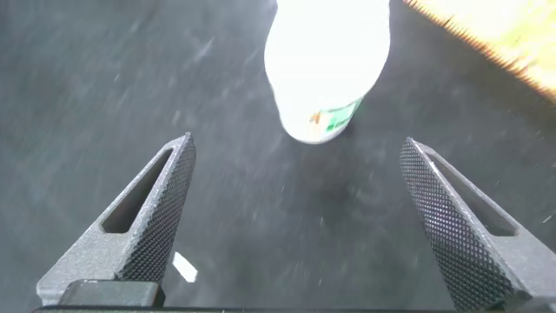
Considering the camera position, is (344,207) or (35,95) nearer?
(344,207)

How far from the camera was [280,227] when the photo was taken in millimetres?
206

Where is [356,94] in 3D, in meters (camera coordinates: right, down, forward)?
(0.035, -0.028, 0.121)

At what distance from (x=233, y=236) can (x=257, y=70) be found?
0.419 ft

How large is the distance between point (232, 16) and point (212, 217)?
0.160 metres

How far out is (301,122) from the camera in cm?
16.1

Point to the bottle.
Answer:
(327, 64)

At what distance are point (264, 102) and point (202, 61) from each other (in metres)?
0.061

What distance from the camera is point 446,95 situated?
0.679 ft

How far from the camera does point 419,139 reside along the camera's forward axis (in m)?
0.205

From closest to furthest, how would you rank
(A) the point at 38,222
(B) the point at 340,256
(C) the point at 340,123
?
(C) the point at 340,123, (B) the point at 340,256, (A) the point at 38,222

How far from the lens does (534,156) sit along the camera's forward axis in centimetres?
19.7

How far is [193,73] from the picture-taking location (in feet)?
0.737

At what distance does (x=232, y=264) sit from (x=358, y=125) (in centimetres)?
13.8

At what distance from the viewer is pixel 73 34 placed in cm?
23.9

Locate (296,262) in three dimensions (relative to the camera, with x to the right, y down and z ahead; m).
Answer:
(0.015, 0.074, 0.202)

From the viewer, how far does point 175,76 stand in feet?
0.740

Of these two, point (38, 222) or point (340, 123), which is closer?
point (340, 123)
